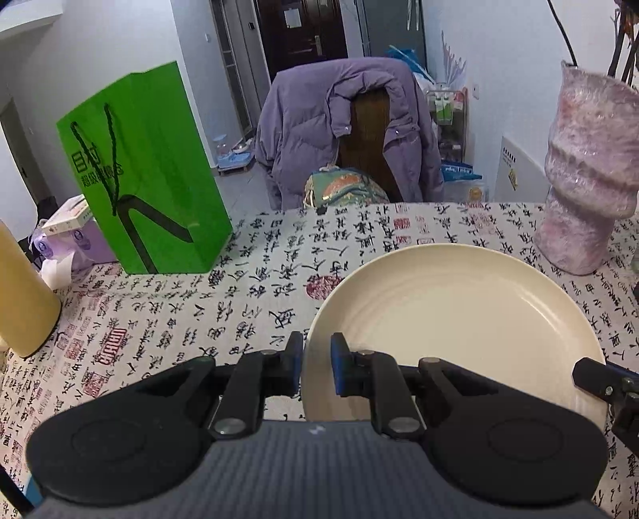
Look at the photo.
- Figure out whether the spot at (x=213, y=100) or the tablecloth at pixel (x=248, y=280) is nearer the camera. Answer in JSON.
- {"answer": "tablecloth at pixel (x=248, y=280)"}
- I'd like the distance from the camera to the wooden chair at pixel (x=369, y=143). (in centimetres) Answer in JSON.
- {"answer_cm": 89.4}
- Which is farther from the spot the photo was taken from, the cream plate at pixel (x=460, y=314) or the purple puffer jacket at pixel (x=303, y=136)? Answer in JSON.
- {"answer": "purple puffer jacket"}
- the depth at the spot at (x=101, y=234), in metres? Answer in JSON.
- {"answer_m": 0.408}
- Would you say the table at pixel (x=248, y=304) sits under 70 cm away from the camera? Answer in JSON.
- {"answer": true}
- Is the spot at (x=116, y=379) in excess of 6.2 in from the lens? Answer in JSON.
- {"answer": true}
